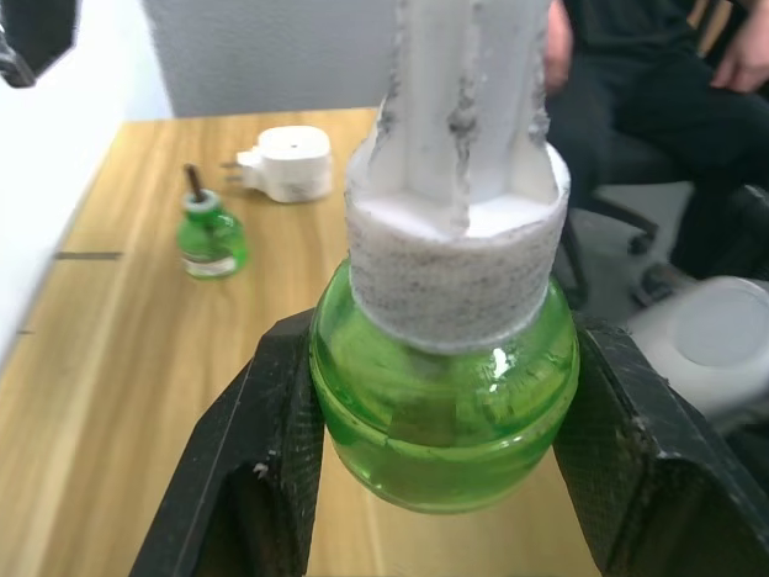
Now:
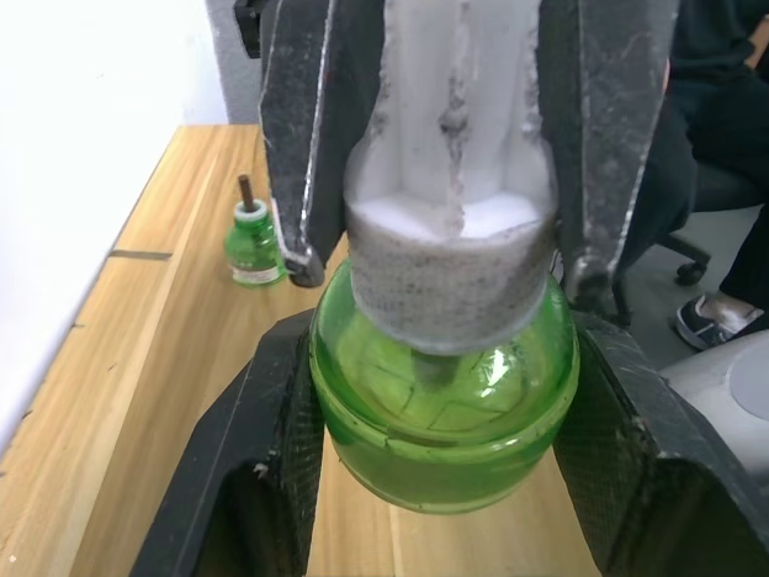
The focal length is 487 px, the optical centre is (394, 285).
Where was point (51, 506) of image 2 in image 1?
[11, 515]
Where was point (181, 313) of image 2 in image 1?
[137, 311]
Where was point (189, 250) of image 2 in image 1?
[140, 248]
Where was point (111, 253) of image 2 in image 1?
[57, 256]
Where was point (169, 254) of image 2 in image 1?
[119, 253]
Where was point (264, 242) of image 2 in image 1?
[217, 232]
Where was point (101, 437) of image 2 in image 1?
[61, 441]
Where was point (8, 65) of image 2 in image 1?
out of view
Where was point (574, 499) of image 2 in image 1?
on the gripper
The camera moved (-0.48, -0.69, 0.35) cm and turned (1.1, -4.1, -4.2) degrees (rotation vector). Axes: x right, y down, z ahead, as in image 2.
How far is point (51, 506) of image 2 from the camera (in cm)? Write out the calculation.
Same point in image 1: (11, 515)
Lens distortion: too large to triangulate
Depth by eye ≈ 22.5 cm
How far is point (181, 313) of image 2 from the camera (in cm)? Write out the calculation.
Same point in image 1: (137, 311)
Lens distortion: small
Corrected for the turn = (137, 311) rotated by (-1.1, 4.1, 4.2) degrees = (178, 302)
Parallax in y = 302 - 313 = -11 px
Pixels from centre = 302 - 285 = 17 px
Depth = (focal length · move down - pixels from centre · move ahead) / parallax = (487 · (-0.69) - 17 · 0.35) / (-11) = (-336.03 - 5.95) / (-11) = -341.98 / (-11) = 31.1 cm
